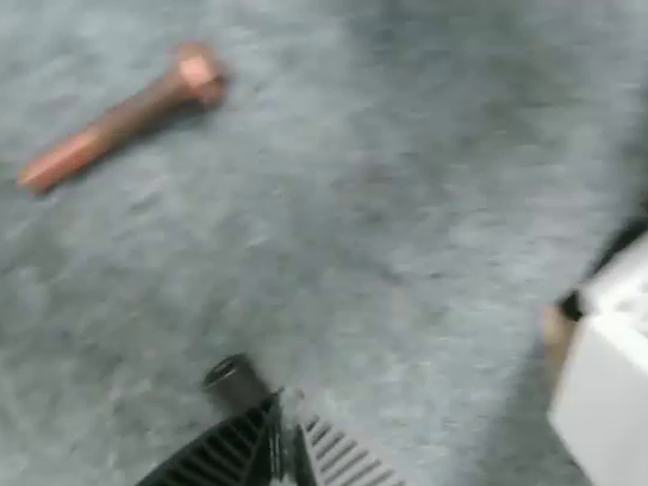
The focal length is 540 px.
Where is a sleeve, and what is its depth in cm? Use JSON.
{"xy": [234, 379], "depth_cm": 20.8}
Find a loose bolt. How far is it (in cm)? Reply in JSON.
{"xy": [126, 116], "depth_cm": 17.2}
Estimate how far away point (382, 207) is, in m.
0.183
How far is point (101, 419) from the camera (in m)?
0.226
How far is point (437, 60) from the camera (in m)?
0.164
